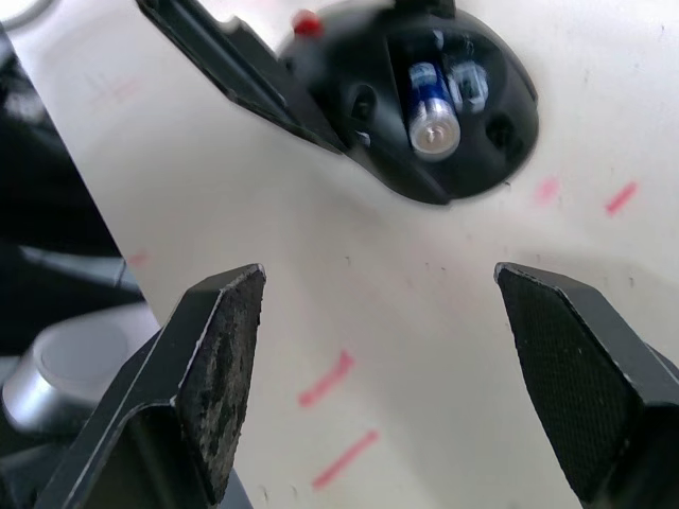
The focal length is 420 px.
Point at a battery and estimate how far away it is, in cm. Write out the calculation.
Location: (432, 126)
Opposite edges: (434, 64), (434, 160)
Apparent size = 160 - 64 = 96 px
Real size ≈ 3.0 cm
Depth = focal length · real size / apparent size = 420 · 3.0 / 96 = 13.1 cm
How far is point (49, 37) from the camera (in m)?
0.309
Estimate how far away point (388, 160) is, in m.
0.135
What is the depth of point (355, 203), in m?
0.149
